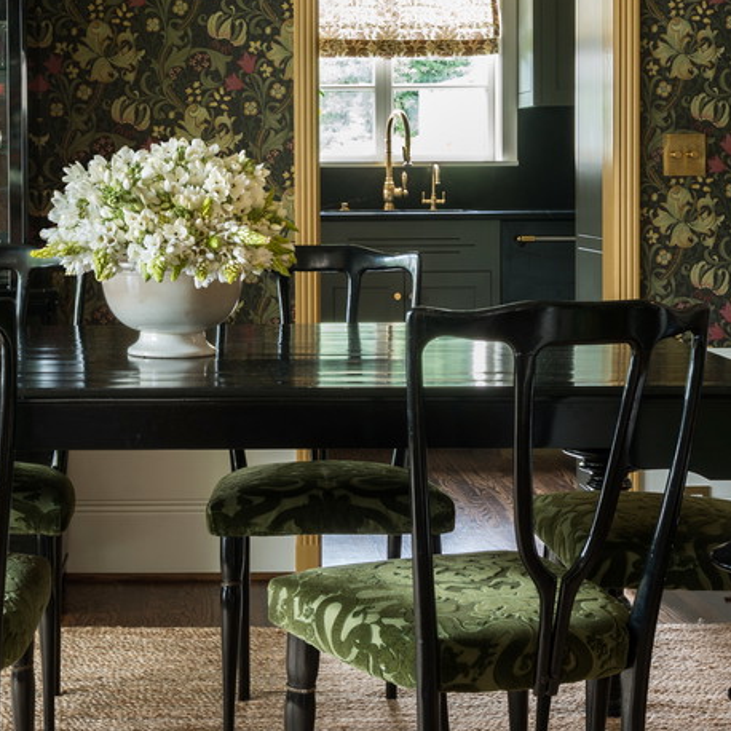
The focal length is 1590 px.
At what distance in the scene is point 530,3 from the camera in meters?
7.81

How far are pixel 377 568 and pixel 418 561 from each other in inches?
14.6

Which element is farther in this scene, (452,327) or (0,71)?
(0,71)

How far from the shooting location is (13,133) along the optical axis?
426cm

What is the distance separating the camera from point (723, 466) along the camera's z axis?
248 centimetres

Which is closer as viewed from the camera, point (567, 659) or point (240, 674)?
point (567, 659)

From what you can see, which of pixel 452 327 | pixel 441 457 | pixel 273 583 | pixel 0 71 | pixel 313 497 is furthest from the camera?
pixel 441 457

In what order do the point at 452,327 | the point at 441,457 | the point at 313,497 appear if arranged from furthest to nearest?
the point at 441,457
the point at 313,497
the point at 452,327

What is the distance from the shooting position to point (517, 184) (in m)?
8.06

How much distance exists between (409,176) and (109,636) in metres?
4.54

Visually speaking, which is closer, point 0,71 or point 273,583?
point 273,583

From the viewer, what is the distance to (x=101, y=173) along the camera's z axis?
2730 millimetres

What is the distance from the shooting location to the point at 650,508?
2.95 metres

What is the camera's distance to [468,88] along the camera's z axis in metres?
8.21

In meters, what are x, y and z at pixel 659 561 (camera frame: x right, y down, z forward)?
(0.41, 0.27, 2.31)

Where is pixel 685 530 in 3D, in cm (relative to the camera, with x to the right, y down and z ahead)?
(53, 28, 278)

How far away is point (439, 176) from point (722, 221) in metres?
3.43

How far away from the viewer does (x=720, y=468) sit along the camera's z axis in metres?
2.49

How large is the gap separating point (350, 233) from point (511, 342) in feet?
18.4

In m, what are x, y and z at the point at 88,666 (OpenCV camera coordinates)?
(-0.64, 0.69, 3.67)

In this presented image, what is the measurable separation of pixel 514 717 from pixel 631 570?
12.2 inches

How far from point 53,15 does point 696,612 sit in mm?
2411

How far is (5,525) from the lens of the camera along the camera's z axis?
2.15 metres
